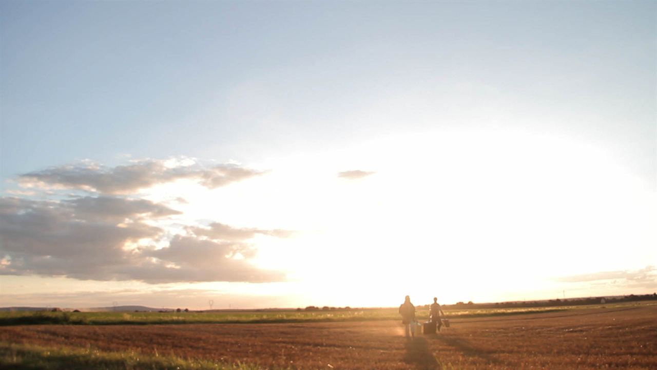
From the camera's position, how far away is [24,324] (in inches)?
1892

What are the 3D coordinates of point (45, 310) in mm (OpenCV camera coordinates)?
(-31521, 14000, 58562)

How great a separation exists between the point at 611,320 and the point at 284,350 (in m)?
34.5

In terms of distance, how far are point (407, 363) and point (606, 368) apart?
7129 millimetres

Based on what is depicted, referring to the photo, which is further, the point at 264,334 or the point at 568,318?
the point at 568,318

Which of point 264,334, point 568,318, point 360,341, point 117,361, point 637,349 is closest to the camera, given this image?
point 117,361

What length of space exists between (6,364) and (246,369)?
8515 millimetres

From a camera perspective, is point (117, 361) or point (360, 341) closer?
point (117, 361)

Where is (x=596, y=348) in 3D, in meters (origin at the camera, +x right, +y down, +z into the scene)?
(12.68, 7.75, 24.88)

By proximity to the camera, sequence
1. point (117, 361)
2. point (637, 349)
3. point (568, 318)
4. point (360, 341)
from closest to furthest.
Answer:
point (117, 361)
point (637, 349)
point (360, 341)
point (568, 318)

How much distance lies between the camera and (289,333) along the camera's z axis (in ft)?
124

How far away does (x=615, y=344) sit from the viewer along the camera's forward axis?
87.2 ft

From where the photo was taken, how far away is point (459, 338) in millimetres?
32062

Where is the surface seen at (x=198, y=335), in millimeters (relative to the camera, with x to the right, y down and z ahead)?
(-8210, 9506, 33125)

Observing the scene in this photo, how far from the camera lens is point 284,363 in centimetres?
1964

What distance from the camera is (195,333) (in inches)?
1398

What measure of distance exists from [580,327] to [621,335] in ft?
30.7

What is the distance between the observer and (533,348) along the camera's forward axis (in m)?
25.8

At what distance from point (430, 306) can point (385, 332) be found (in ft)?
12.8

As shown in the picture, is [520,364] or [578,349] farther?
[578,349]

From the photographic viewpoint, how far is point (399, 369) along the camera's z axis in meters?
18.5

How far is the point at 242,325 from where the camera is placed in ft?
167

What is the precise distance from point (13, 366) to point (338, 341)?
16.8 metres
